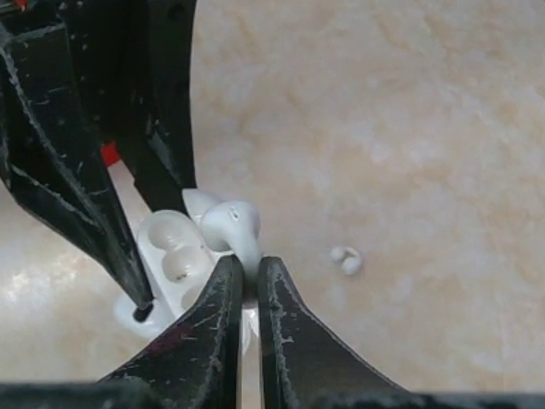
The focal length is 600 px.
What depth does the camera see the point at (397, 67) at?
about 60.2cm
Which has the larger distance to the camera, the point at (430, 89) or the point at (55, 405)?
the point at (430, 89)
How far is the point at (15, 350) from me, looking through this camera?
about 47.6cm
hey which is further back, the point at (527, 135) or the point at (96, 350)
the point at (527, 135)
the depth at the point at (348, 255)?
about 51.4cm
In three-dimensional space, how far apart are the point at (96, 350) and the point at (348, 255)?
about 22.1cm
